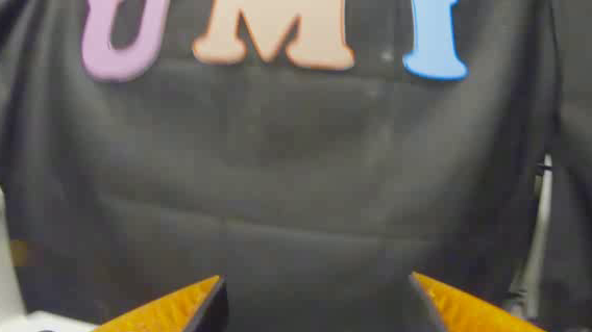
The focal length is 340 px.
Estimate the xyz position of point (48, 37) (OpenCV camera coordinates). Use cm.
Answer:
(-45.3, -25.7, 45.6)

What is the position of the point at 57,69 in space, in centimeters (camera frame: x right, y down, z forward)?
(-41.5, -18.5, 46.4)

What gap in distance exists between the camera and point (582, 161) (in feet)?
1.270

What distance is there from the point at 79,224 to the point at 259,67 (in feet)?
1.325

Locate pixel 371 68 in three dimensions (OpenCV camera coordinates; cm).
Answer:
(10.7, -16.1, 46.4)

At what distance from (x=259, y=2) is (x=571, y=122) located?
537 millimetres

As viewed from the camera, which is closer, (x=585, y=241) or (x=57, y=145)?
(x=585, y=241)

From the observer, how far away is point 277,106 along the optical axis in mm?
467

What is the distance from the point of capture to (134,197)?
0.468 meters

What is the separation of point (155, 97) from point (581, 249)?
0.702m

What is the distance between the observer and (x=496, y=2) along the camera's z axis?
1.472 ft

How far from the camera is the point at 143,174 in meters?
0.466

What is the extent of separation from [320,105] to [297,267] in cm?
26.5

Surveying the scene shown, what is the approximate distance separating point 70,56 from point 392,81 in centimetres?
53.3

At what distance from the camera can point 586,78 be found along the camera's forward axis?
367 millimetres

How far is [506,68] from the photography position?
44.6cm

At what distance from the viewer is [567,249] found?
15.77 inches

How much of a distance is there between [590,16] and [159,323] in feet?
2.087

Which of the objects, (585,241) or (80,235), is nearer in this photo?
(585,241)

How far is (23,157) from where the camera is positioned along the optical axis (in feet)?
1.502
